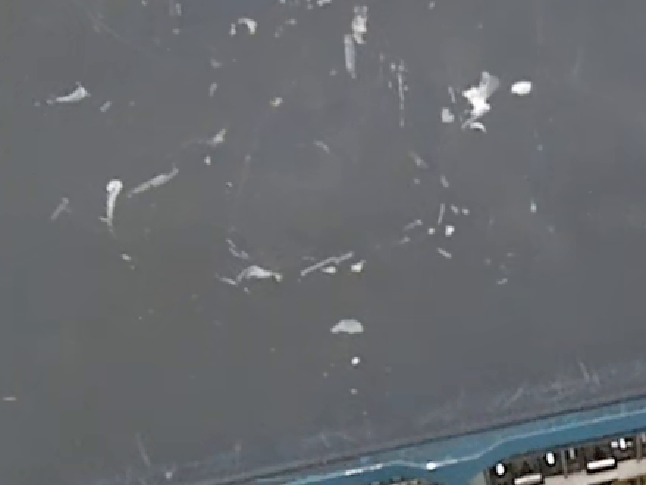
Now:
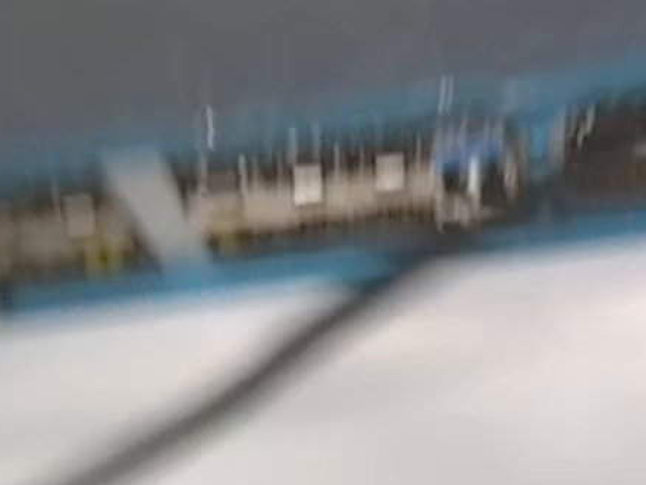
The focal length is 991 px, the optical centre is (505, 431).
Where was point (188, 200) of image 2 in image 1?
out of view
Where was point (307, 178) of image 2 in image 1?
out of view
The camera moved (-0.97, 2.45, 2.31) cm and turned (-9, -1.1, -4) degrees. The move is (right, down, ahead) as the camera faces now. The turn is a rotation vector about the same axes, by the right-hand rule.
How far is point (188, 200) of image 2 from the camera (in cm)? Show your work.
Match in image 1: out of view, so can't triangulate
Estimated depth ≈ 17.0 cm
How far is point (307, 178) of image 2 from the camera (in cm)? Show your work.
Match in image 1: out of view, so can't triangulate
Estimated depth ≈ 16.7 cm
